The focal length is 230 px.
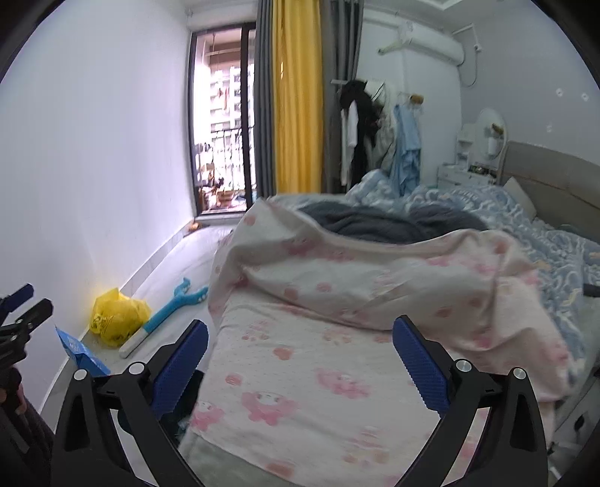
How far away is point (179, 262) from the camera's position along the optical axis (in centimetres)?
155.2

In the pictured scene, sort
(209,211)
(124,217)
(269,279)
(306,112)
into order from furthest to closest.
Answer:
(209,211)
(306,112)
(124,217)
(269,279)

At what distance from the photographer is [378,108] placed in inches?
63.69

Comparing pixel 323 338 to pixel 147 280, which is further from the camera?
pixel 147 280

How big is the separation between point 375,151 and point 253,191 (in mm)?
1304

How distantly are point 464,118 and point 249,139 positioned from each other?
241.2 cm

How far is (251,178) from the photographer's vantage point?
89.45 inches

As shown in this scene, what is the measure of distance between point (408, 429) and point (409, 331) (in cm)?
22.1

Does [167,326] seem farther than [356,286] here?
Yes

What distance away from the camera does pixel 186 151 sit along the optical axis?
1.99 meters

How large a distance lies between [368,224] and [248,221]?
25.7 centimetres

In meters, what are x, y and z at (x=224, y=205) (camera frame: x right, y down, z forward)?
(-1.003, -0.623, 2.917)

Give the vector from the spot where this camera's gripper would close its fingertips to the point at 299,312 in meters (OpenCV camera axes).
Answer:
(-0.002, 0.073, 0.285)

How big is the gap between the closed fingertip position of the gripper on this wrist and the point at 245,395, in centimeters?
20.7

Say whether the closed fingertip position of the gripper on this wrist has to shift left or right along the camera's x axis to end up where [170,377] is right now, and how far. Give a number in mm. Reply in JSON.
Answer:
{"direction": "left", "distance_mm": 50}

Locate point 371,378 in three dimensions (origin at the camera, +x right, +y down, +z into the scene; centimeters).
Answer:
(10.1, 17.8, 28.0)

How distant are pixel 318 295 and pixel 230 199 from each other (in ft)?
9.61

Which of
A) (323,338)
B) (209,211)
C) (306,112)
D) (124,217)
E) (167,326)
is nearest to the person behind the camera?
(323,338)

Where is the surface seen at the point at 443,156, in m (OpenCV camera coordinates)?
(1.592, -1.059, 2.023)

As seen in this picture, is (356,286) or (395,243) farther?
(395,243)

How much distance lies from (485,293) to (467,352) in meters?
0.11

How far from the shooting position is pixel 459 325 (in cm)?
31.1

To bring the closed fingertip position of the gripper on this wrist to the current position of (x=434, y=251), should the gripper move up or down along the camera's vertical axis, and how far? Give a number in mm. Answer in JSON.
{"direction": "up", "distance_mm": 39}

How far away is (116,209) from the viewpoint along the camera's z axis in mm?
1016

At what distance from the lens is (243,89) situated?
1848 mm

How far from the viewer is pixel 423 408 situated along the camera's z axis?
8.57 inches

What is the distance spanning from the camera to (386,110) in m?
1.65
